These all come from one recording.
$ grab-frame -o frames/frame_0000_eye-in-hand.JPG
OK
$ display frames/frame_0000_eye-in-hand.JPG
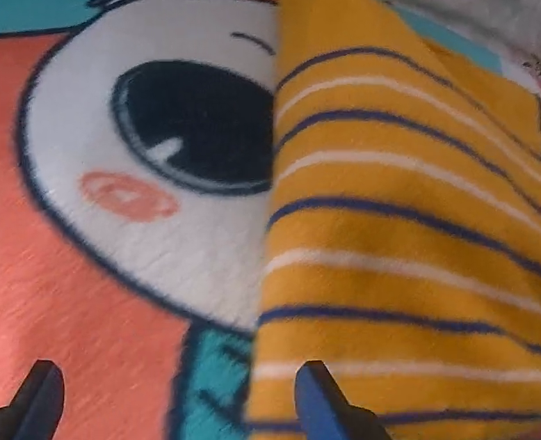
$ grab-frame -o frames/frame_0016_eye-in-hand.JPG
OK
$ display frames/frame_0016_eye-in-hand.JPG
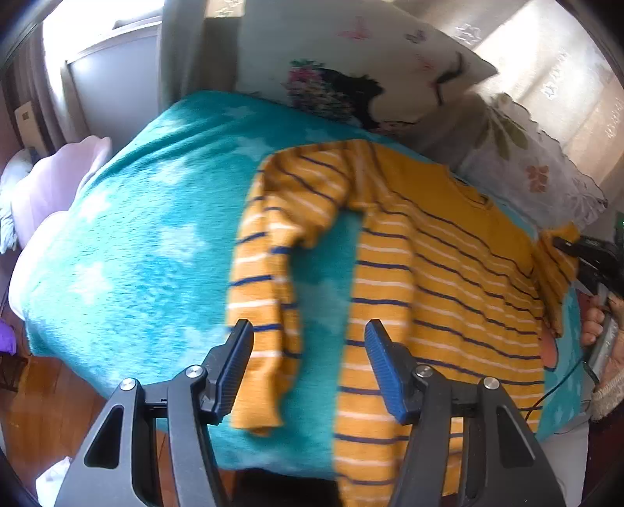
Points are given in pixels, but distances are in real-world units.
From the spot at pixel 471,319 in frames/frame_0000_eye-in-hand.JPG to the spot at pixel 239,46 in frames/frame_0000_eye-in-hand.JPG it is 0.220 m.
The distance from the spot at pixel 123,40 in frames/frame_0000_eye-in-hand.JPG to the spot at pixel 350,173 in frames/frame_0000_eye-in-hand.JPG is 0.175 m.
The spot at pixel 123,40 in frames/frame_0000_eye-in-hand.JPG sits 0.249 m from the camera.
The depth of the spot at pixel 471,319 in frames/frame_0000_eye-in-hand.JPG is 0.167 m.
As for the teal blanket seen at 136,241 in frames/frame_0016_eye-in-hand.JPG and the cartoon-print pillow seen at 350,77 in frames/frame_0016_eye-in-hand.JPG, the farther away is the cartoon-print pillow.
